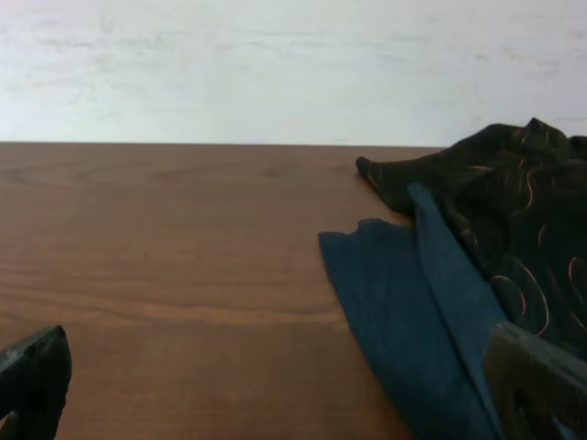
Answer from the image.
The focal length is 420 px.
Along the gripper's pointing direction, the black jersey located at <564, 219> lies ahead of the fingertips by 22.8 centimetres.
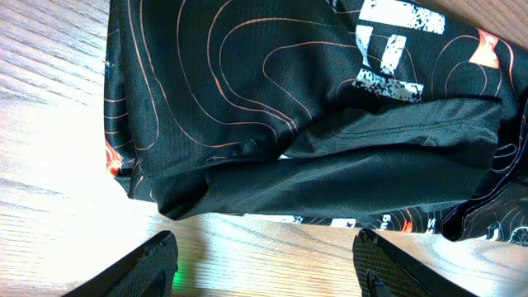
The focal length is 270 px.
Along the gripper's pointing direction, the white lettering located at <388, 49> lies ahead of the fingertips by 10.1 centimetres.
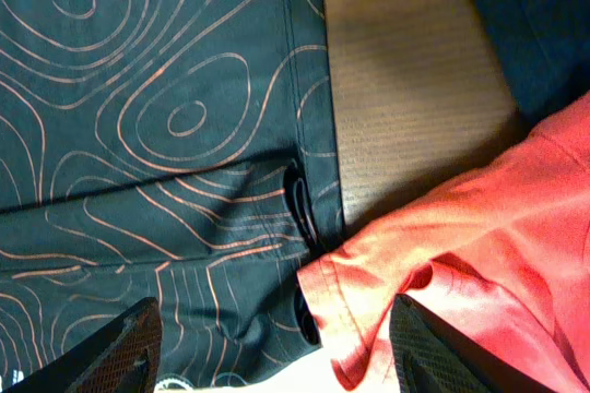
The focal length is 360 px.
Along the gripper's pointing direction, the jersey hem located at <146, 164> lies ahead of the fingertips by 13.1 centimetres.
